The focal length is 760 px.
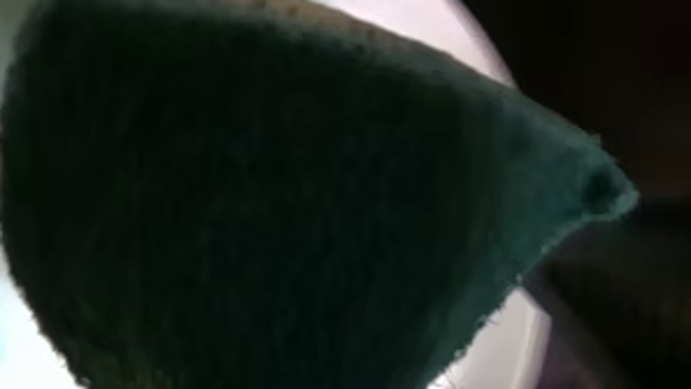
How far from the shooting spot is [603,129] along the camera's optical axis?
226mm

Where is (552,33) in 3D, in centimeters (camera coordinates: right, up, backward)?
(5.4, 4.2, -21.3)

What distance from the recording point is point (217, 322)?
0.278ft

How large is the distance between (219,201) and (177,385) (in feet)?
0.071

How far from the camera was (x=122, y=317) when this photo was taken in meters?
0.085

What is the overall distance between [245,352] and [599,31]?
6.65 inches

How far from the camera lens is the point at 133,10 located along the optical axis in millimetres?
87

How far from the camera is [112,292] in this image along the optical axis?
0.086 metres

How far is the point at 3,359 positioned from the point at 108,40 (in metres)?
0.103

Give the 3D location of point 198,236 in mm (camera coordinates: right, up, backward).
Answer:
(-17, -5, -85)

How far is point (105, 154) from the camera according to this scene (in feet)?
0.283

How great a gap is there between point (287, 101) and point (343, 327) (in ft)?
0.086

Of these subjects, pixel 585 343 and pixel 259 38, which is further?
pixel 585 343

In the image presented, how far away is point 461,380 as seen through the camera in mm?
212

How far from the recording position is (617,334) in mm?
160

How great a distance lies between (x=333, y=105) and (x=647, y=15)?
0.169 meters

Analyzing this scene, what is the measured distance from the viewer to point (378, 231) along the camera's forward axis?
0.087 metres

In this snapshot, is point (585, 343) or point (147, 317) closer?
point (147, 317)

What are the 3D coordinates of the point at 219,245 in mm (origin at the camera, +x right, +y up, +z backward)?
(-14, -6, -85)

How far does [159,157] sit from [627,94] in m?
0.175
